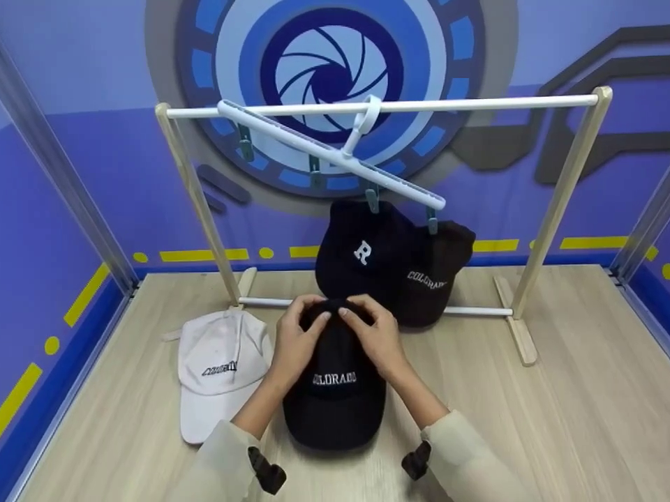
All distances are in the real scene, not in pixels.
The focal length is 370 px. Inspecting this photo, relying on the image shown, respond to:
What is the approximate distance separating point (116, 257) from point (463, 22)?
874mm

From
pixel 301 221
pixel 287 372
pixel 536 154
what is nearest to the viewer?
pixel 287 372

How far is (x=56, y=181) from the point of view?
2.400 feet

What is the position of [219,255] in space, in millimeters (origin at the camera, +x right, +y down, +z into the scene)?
(-227, 8, 725)

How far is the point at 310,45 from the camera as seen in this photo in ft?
1.93

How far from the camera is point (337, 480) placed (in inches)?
22.50

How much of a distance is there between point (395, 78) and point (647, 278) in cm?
72.9

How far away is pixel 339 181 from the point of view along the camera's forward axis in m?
0.77

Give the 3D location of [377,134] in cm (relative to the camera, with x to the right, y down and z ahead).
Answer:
(7.9, -21.9, 68.7)

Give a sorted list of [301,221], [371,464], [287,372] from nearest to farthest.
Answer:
[287,372] < [371,464] < [301,221]

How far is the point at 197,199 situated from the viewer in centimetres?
63.1

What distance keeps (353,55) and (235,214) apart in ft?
1.36

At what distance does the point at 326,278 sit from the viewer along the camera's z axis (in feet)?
2.38

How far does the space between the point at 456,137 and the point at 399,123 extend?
0.11 meters

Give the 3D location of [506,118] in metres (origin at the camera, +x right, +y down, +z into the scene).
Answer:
(0.311, -0.242, 0.671)

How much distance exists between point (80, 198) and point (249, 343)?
0.48 meters

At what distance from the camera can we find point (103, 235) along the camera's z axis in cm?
84.0

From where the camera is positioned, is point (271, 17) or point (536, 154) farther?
point (536, 154)

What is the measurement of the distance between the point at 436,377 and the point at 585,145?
450 millimetres

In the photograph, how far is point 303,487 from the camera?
1.864 feet

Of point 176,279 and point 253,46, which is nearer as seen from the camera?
point 253,46

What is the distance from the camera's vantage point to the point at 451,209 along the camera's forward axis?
0.81 meters
